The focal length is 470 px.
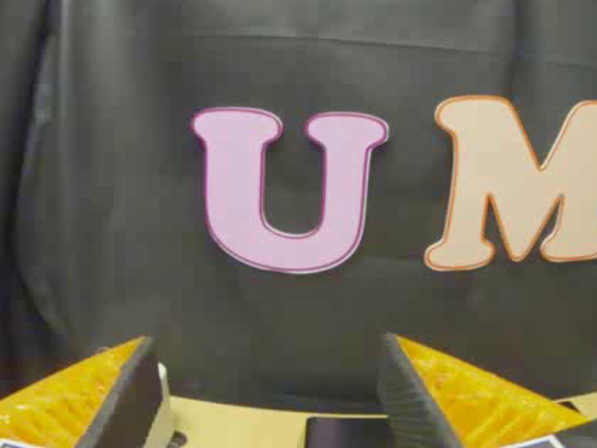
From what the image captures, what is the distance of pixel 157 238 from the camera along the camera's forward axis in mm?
764

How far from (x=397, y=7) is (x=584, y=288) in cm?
62.5

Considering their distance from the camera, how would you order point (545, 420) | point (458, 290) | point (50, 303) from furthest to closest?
point (50, 303) → point (458, 290) → point (545, 420)

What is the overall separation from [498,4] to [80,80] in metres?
0.718

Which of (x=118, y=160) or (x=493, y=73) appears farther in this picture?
(x=118, y=160)

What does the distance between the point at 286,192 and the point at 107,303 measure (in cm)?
41.8

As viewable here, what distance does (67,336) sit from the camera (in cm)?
83.4

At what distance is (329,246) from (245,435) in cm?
41.1

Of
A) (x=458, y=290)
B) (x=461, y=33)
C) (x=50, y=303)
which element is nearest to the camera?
(x=461, y=33)

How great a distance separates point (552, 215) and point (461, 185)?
0.172m

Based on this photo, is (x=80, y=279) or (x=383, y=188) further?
(x=80, y=279)

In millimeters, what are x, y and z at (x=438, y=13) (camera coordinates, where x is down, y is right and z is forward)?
(-365, 222, 626)

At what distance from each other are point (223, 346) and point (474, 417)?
74.7cm

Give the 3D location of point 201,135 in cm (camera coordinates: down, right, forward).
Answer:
(-15.9, -15.5, 71.6)

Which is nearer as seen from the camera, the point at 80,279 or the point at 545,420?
the point at 545,420

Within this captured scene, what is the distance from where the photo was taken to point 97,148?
0.741 metres

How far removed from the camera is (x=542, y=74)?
626 mm

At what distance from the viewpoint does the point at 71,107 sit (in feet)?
2.350

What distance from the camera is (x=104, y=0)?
672 mm

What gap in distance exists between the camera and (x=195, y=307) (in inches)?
30.94

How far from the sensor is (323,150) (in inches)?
27.38

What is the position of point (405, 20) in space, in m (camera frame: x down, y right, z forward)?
(-0.351, 0.169, 0.635)

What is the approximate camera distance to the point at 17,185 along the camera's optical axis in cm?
73.4
